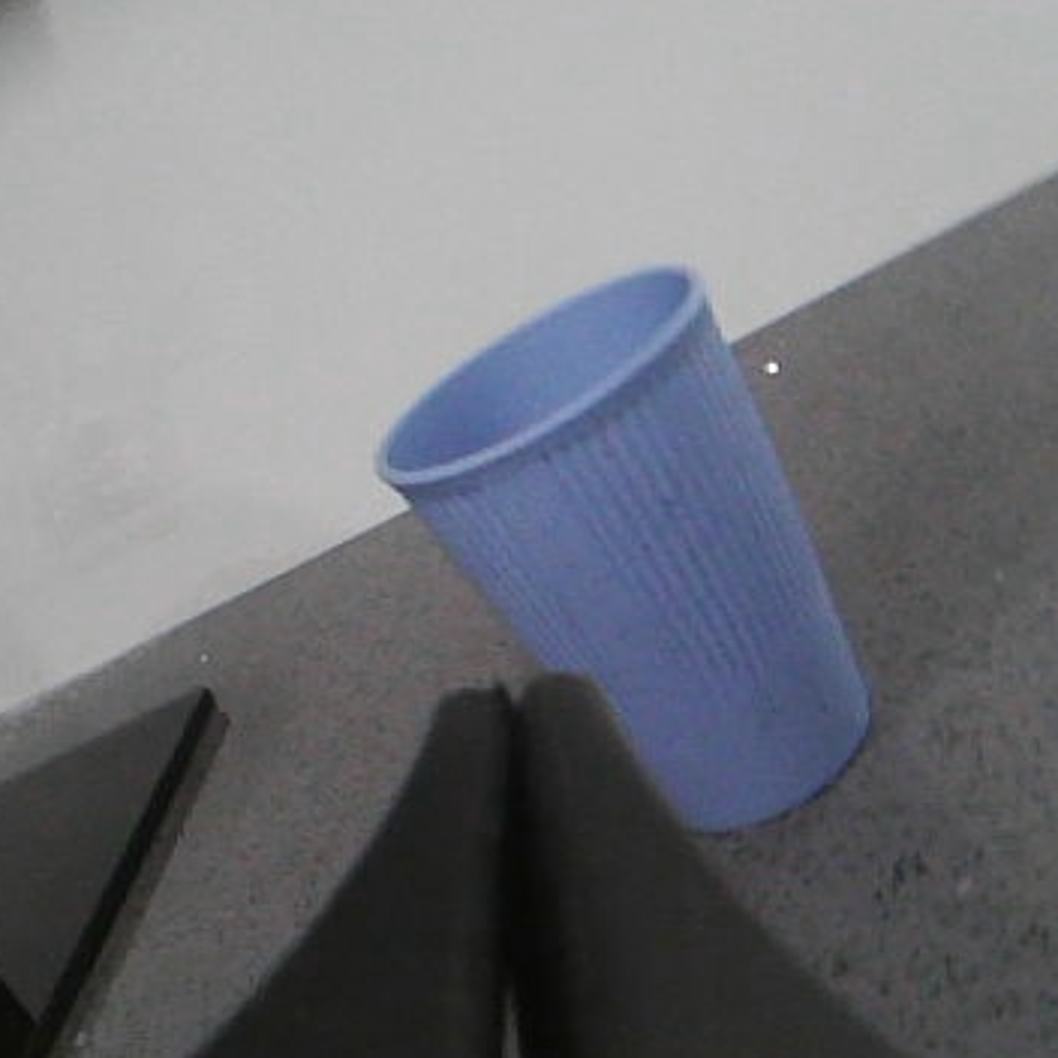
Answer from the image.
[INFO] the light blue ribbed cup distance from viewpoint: 28.8 centimeters
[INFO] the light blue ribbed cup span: 12.4 centimeters
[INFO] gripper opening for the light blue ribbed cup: 6.5 centimeters
